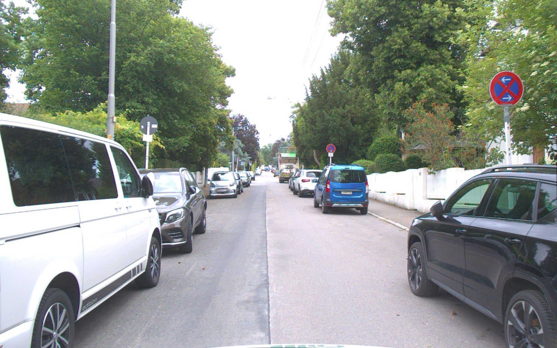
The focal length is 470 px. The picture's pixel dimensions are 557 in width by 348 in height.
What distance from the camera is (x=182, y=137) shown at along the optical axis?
24.3 metres

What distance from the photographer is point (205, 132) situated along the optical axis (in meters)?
34.5

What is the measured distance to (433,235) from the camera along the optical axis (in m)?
5.58

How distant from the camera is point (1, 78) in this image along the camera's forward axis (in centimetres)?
2266

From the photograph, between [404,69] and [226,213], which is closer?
[226,213]

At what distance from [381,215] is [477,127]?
746 centimetres

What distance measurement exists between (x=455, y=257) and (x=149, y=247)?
3720mm

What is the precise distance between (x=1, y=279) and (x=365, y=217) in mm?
14217

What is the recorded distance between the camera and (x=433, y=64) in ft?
83.0

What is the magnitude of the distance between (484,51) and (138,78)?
1649 cm

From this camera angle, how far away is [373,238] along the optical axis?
37.1ft

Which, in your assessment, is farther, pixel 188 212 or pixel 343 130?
pixel 343 130

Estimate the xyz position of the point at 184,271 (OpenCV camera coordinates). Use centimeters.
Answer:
(-153, 150, 732)

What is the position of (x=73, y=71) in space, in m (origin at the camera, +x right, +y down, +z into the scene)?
(-9.23, -4.19, 20.61)

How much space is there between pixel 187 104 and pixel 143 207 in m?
20.0

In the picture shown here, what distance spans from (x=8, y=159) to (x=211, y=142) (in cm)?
3471

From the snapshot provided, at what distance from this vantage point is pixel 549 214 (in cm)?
373

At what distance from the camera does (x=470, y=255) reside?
4655 millimetres

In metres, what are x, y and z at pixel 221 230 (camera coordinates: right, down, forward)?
(-1.66, 1.52, 12.58)

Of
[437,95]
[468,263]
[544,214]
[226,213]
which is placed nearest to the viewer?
[544,214]

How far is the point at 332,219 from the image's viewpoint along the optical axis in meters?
15.7

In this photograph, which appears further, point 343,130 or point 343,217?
point 343,130

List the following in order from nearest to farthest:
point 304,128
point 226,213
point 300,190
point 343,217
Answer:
point 343,217 → point 226,213 → point 300,190 → point 304,128
